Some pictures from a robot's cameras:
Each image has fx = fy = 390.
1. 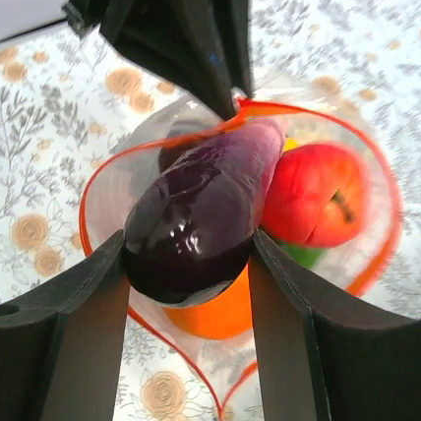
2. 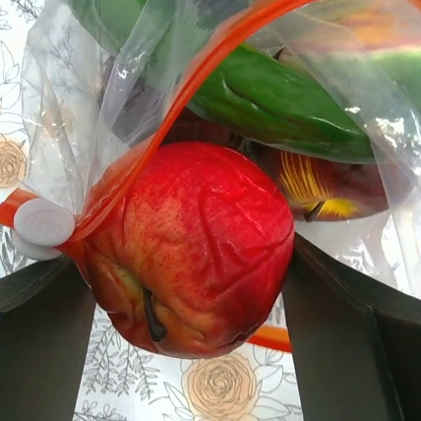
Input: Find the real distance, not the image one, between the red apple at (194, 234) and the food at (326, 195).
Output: approx. 69 mm
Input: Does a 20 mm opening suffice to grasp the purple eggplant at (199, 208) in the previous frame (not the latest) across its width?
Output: no
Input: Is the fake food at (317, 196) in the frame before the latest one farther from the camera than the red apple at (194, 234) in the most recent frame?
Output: yes
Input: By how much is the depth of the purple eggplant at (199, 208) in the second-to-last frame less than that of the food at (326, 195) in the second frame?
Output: 30 mm
